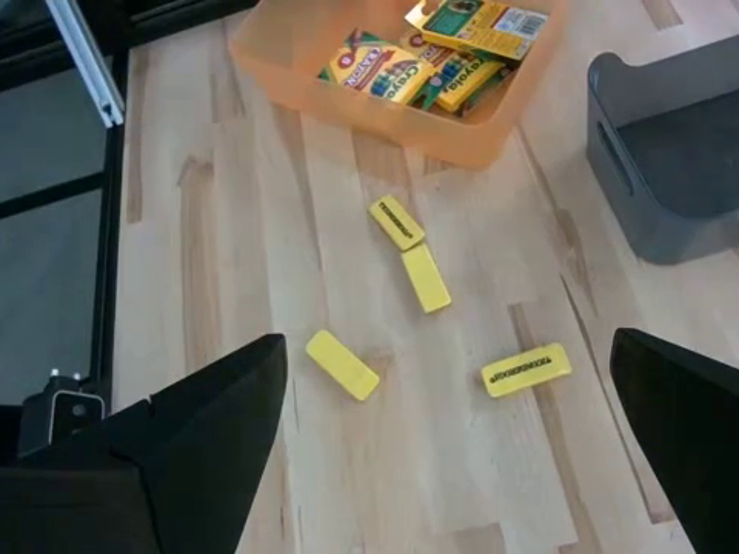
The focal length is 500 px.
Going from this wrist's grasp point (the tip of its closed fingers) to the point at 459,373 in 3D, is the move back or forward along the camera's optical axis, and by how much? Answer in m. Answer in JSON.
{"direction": "forward", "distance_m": 0.238}

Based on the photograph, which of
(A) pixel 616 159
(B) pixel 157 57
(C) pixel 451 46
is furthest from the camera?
(B) pixel 157 57

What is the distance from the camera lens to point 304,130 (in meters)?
0.467

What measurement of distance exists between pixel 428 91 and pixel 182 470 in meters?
0.416

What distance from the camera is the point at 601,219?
361mm

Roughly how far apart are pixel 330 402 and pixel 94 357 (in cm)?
20.7

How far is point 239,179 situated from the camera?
464 millimetres

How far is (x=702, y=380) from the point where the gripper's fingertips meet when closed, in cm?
4.6

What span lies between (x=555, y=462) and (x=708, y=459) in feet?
0.853

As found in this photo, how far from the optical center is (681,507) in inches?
3.17

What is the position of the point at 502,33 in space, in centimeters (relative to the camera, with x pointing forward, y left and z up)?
(42.6, -11.6, 21.3)

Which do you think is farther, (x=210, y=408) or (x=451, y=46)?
(x=451, y=46)

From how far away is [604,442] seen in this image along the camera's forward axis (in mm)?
306

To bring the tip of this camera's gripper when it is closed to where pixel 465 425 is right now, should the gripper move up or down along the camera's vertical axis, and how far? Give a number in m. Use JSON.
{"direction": "down", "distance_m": 0.081}

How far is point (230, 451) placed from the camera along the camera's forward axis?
8.1 cm

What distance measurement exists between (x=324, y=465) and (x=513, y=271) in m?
0.192

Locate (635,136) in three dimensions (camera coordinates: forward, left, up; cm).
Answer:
(37.5, -20.9, 11.1)

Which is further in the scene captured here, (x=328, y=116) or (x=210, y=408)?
(x=328, y=116)

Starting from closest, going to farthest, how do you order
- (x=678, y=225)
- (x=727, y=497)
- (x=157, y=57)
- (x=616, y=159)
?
(x=727, y=497), (x=678, y=225), (x=616, y=159), (x=157, y=57)

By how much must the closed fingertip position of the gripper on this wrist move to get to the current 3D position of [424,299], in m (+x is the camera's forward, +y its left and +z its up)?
(0.255, -0.020, 0.002)

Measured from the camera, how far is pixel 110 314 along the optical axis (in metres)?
0.440

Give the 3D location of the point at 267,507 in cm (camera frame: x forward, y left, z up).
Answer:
(34.6, 6.9, -15.6)

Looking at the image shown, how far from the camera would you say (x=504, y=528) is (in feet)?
0.994

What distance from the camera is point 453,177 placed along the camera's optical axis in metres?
0.408

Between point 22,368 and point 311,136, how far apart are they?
1133 millimetres

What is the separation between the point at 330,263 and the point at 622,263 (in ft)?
0.725
